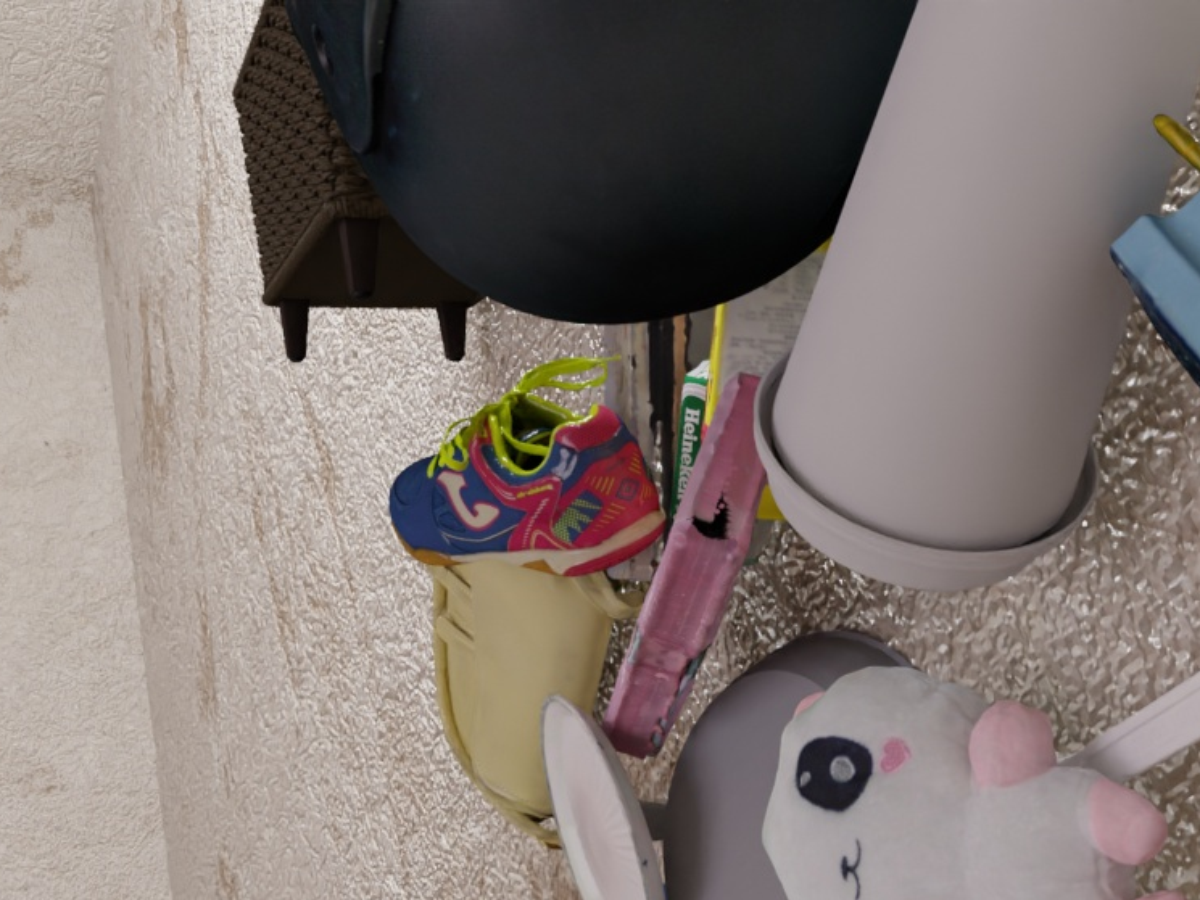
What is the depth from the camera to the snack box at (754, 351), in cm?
70.9
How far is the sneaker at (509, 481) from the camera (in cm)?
81.6
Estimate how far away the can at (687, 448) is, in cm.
76.0
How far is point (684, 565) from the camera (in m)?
0.664
